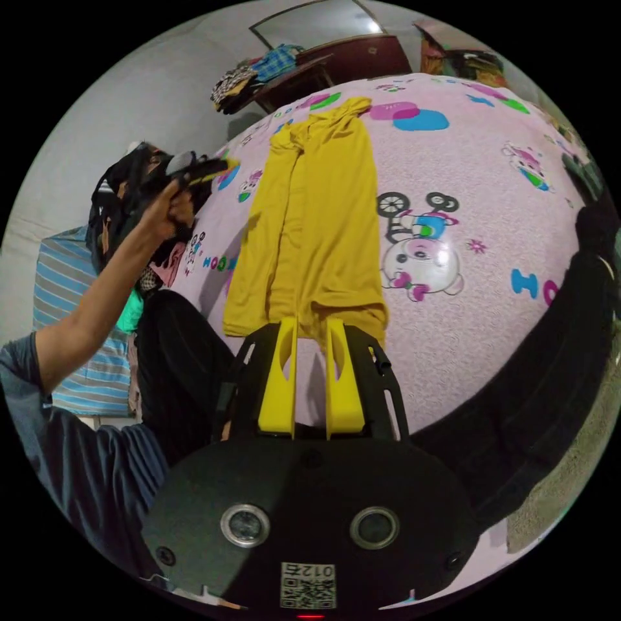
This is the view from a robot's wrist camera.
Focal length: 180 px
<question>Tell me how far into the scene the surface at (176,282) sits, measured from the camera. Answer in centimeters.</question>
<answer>Estimated at 55.6 centimeters.</answer>
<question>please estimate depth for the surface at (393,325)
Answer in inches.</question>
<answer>Its depth is about 7.5 inches.</answer>
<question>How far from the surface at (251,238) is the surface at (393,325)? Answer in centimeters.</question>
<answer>Estimated: 29.9 centimeters.</answer>
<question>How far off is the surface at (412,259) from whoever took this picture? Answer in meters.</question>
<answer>Its depth is about 0.186 meters.</answer>
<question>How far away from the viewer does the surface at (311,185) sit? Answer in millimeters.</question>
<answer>Its depth is about 266 millimeters.</answer>
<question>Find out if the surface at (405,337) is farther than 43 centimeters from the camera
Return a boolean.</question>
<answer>False</answer>
